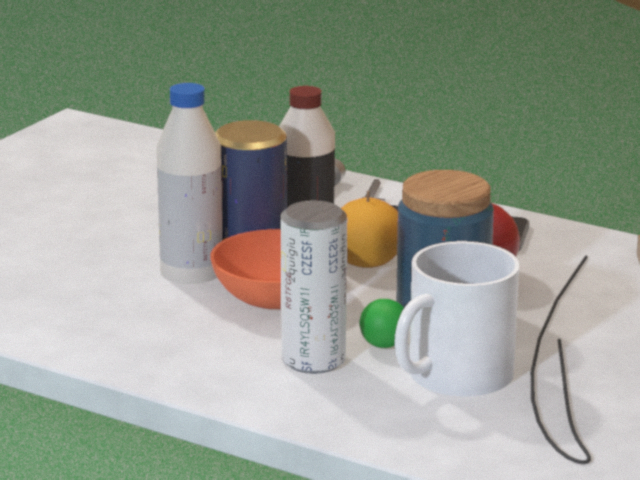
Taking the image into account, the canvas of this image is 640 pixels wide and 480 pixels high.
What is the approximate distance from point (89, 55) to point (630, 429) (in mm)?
3473

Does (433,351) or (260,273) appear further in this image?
(260,273)

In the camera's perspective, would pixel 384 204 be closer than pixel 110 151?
Yes

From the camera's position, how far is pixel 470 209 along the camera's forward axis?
1.667 m

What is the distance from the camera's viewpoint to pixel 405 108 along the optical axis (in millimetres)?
4540

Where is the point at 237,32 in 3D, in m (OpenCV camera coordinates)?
(-0.208, -0.522, 5.049)

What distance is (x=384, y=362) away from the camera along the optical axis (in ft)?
5.422

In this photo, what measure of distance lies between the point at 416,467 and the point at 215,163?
39.1cm

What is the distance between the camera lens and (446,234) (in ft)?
5.469

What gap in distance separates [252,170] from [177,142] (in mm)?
77

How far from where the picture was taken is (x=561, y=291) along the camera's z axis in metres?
1.772

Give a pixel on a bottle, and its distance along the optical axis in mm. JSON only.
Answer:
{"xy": [188, 189], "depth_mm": 1755}

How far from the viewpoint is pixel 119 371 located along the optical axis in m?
1.636

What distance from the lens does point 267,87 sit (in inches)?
183.77

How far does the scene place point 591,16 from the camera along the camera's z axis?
17.008 feet

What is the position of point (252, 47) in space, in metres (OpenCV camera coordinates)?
(-0.166, -0.474, 4.939)

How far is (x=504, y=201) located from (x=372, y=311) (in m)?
2.408

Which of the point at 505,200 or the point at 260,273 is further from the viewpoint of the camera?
the point at 505,200
